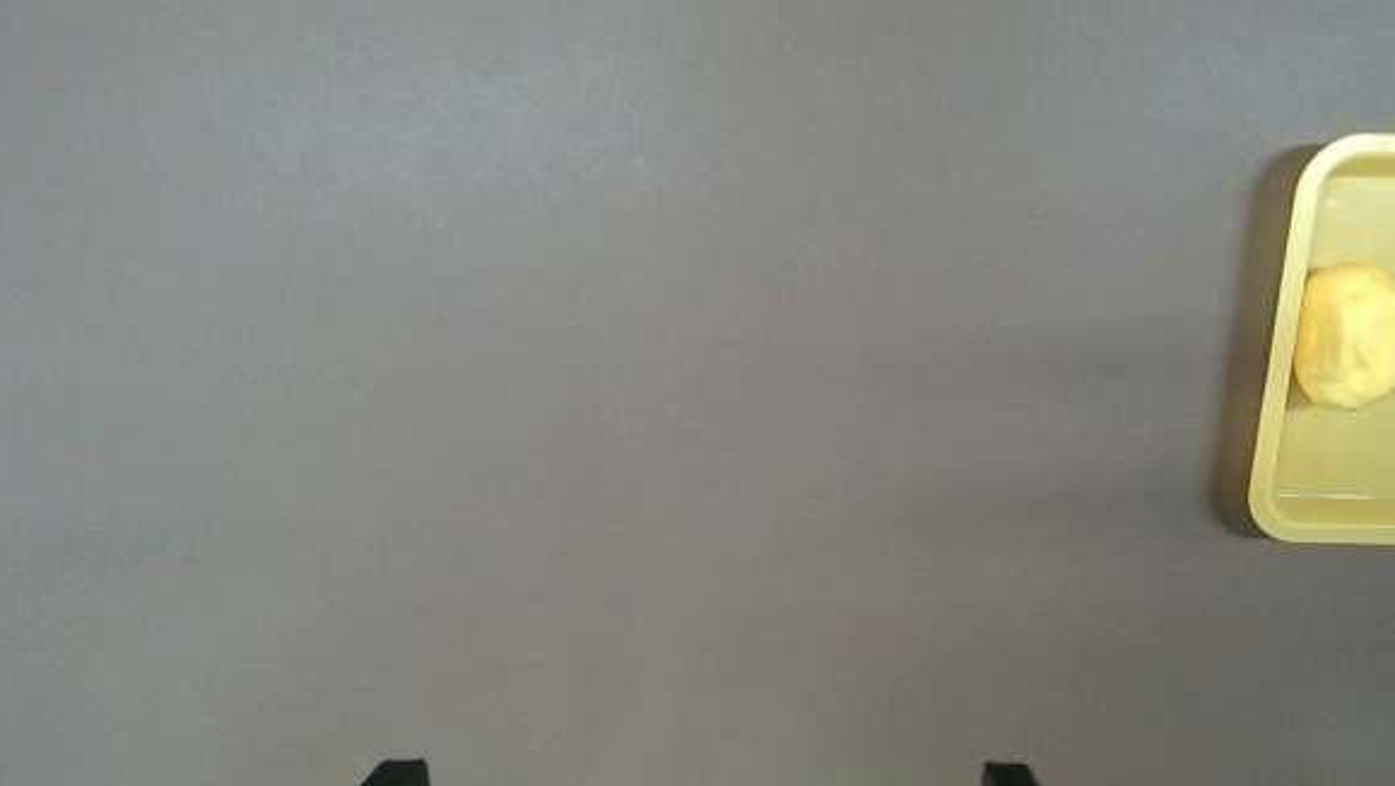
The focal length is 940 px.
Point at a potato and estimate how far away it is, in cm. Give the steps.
Location: (1350, 336)
Edges: (1341, 409), (1362, 264)
Apparent size = sqrt((1362 - 1341)^2 + (409 - 264)^2) = 147 px
True size ≈ 9.2 cm
Distance = focal length * true size / apparent size = 940 * 9.2 / 147 = 58.8 cm
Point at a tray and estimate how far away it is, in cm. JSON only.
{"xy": [1386, 517], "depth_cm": 63.3}
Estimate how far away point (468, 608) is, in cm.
69.1
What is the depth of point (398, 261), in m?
0.629
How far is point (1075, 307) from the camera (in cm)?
61.6
